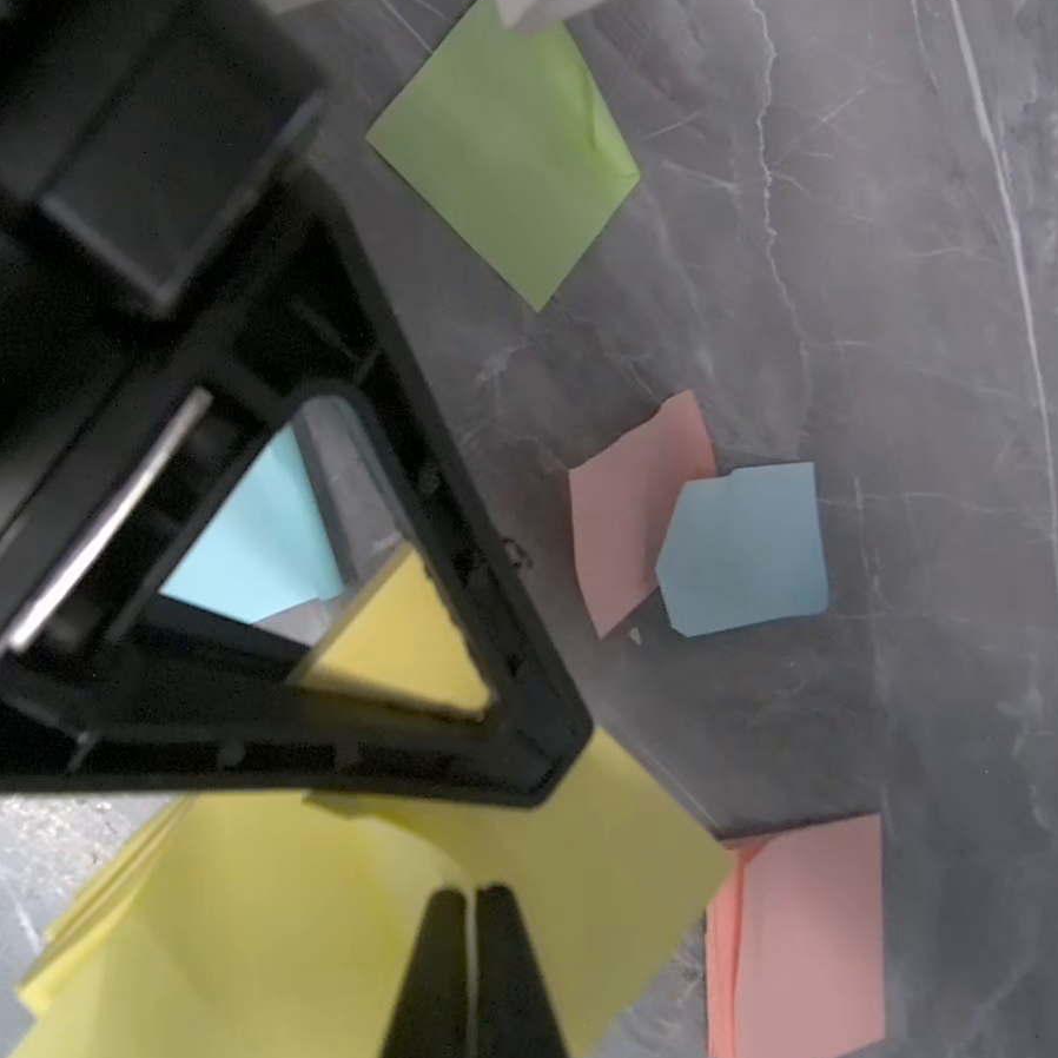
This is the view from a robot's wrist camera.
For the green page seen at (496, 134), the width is 2.9 inches.
